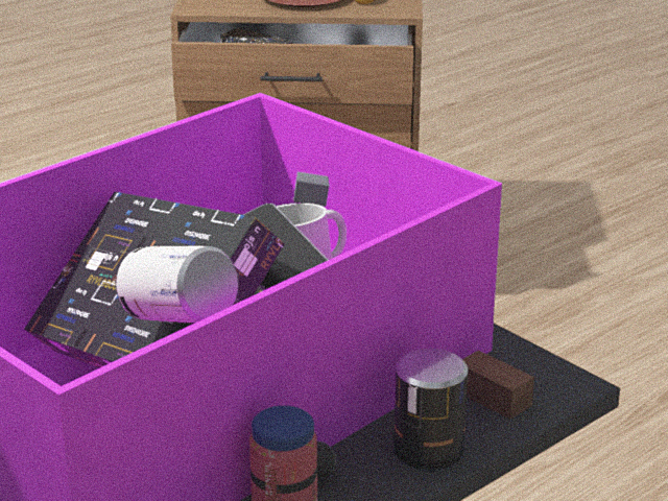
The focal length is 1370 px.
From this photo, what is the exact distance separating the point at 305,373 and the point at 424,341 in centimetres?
19.0

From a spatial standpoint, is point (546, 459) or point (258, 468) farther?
point (546, 459)

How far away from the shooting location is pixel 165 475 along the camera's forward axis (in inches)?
50.96

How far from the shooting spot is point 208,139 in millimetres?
1740

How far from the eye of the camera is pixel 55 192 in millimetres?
1593

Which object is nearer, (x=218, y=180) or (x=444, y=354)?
(x=444, y=354)

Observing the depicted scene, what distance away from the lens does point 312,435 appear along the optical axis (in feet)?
4.341

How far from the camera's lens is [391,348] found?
1493 mm

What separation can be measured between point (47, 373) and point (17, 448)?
343mm

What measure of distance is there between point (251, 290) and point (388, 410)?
8.86 inches

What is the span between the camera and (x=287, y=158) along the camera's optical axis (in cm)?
178.3

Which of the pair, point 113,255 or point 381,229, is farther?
point 381,229

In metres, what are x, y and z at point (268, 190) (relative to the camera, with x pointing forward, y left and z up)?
(1.834, 0.087, 0.080)

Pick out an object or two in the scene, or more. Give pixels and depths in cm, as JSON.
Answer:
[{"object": "jar", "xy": [283, 455], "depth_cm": 130.7}, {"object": "block", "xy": [311, 189], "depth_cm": 160.6}, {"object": "can", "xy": [430, 409], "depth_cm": 139.0}]

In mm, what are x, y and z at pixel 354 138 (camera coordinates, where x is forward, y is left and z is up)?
(1680, -25, 137)

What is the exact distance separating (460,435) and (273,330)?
23.8 centimetres

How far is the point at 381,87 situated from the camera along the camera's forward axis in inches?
116.91

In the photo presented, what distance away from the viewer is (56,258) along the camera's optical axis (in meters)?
1.626
